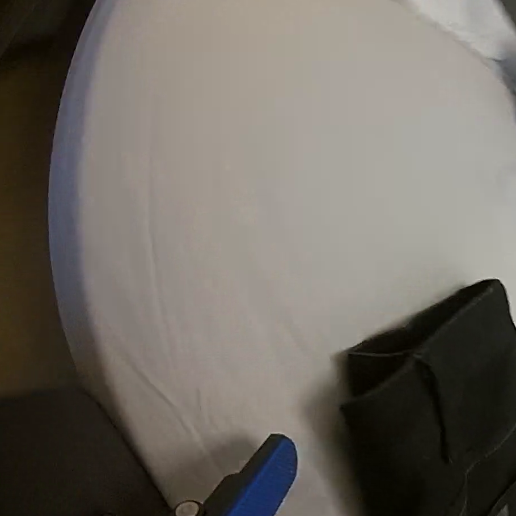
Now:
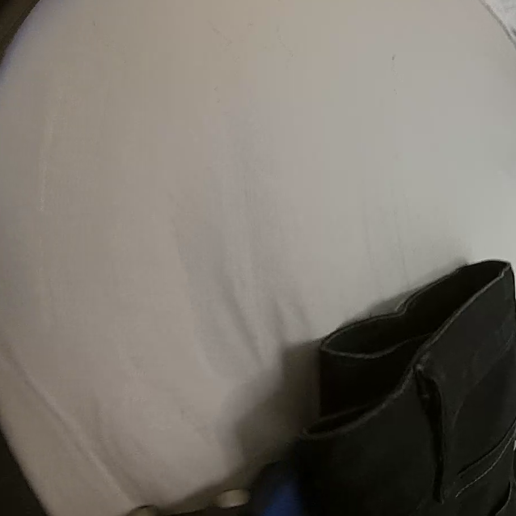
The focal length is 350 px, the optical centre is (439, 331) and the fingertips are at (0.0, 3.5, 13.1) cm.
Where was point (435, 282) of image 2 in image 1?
[437, 303]
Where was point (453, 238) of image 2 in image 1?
[452, 266]
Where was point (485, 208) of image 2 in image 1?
[478, 238]
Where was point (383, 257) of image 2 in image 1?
[391, 287]
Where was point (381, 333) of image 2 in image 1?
[394, 343]
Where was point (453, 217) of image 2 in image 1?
[448, 250]
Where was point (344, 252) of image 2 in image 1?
[360, 287]
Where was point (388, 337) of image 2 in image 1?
[399, 346]
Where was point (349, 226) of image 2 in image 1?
[361, 269]
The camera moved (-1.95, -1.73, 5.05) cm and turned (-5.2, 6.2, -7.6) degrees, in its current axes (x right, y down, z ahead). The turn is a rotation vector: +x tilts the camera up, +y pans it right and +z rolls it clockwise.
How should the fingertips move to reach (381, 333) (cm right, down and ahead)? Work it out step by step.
Same point in image 1: (394, 343)
Lens distortion: small
Without the rotation = (394, 343) rotated by (5.2, -6.2, 7.6) degrees = (356, 302)
Disparity in y = 302 − 333 = -31 px
Pixels from centre = 302 − 331 = -29 px
Depth = (focal length × move down − pixels from centre × move ahead) ÷ disparity = (350 × (-1.73) − (-29) × 5.05) ÷ (-31) = (-605.5 − (-146.45)) ÷ (-31) = -459.05 ÷ (-31) = 14.8 cm
Right of the camera = (x − centre x) × depth ÷ focal length = (381 − 439) × 14.8 ÷ 350 = -2.5 cm
Down from the camera = (y − centre y) × depth ÷ focal length = (333 − 331) × 14.8 ÷ 350 = 0.1 cm
Offset = (right, down, depth) − fingertips = (-2.5, 0.1, 14.8) − (0.0, 3.5, 13.1) = (-2.5, -3.4, 1.7) cm
Between the fingers? no
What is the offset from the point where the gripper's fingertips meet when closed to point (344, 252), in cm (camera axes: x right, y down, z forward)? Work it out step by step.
Same point in image 1: (360, 287)
Lens distortion: too large to triangulate
Depth by eye ≈ 14.5 cm
Right of the camera ≈ -4.1 cm
Down from the camera ≈ -3.5 cm
Offset = (right, down, depth) − fingertips = (-4.1, -3.5, 14.5) − (0.0, 3.5, 13.1) = (-4.1, -7.0, 1.4) cm
Between the fingers? no
